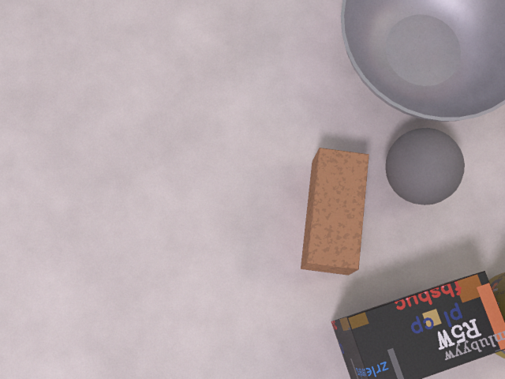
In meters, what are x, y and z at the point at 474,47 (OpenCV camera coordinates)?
(0.209, -0.133, 0.694)

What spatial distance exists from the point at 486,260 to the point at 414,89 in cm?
16.9

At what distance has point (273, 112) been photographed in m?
0.676

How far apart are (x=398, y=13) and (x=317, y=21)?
7.7cm

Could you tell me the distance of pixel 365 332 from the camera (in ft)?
1.839

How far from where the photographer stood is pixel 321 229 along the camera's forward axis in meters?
0.606

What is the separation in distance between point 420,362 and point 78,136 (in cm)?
35.0

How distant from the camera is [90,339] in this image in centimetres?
62.2

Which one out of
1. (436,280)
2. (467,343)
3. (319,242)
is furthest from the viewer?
(436,280)

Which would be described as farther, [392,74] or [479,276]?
[392,74]

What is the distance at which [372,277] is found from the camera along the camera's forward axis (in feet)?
2.125

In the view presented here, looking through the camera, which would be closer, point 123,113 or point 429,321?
point 429,321

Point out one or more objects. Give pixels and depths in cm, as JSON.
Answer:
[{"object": "ball", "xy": [424, 166], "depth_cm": 60.5}]

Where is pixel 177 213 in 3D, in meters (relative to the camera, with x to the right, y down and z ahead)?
(-0.066, 0.021, 0.650)

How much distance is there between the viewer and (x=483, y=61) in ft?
2.248

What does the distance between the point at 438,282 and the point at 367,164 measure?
0.414 feet

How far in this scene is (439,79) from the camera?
688 mm

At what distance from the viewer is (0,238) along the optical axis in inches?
25.05
